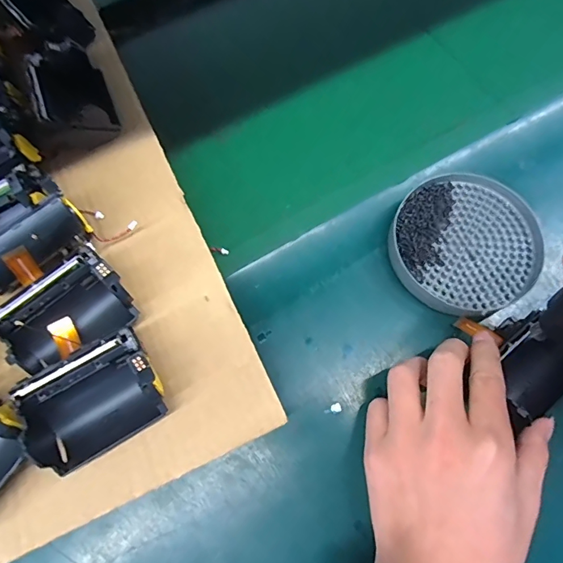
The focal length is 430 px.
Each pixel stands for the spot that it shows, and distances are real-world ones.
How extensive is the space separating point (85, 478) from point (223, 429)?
3.09 inches

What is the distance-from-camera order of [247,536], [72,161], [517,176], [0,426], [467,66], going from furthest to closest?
[467,66], [517,176], [72,161], [247,536], [0,426]

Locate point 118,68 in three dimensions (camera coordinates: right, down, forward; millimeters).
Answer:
(-135, -177, 357)

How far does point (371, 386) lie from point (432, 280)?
0.306 feet

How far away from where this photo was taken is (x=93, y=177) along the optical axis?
320mm

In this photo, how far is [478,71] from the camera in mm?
430

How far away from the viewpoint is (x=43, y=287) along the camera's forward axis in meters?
0.25

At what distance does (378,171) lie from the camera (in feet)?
1.26

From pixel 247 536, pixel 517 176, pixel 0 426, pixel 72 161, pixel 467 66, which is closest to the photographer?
pixel 0 426

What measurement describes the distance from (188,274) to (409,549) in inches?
8.19

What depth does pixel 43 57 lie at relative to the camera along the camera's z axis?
1.032ft

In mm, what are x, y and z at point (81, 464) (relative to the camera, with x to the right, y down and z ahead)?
(-111, 102, 238)

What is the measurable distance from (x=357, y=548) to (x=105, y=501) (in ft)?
0.52

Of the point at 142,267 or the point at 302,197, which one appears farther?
the point at 302,197

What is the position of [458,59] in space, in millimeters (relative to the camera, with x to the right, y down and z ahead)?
(179, -225, 435)

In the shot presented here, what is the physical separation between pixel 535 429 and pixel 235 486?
198 millimetres

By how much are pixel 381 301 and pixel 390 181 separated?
116mm

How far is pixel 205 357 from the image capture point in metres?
0.27

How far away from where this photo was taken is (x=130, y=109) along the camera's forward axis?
34.2 cm

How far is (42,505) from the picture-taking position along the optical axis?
0.763 feet

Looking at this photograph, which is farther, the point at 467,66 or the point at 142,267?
the point at 467,66

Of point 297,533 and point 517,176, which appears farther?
point 517,176

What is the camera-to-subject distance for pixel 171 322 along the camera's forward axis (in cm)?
27.6
